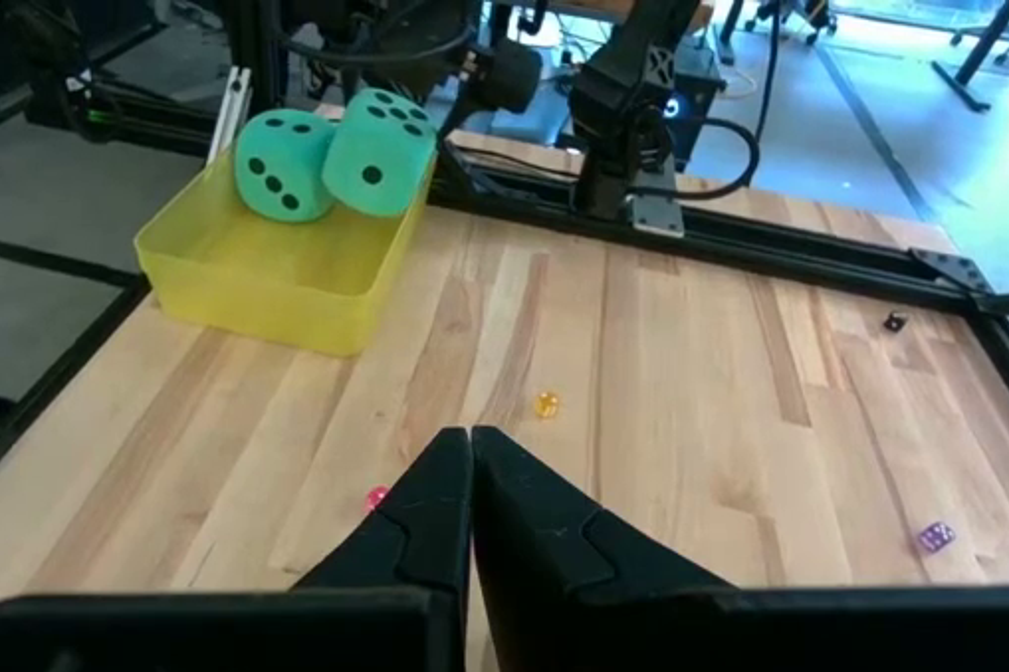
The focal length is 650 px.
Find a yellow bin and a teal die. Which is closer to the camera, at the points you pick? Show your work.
Yellow bin: at (228, 276), depth ≈ 46.7 cm
Teal die: at (286, 137), depth ≈ 57.7 cm
Compare the depths: 46.7 < 57.7
Answer: yellow bin
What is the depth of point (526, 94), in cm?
48.3
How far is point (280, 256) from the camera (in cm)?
58.6
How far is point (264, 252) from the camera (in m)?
0.589
